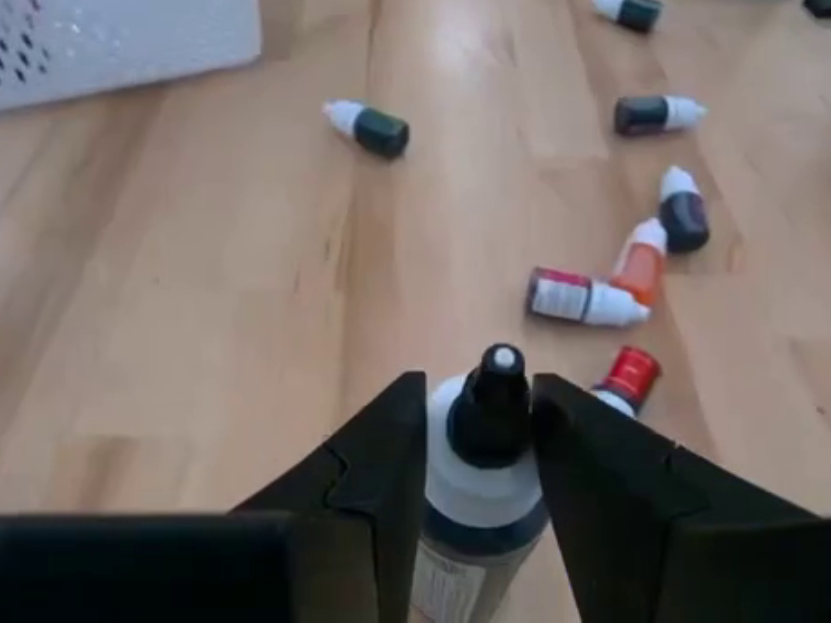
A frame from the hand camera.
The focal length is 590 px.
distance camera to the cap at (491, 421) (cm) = 9.8
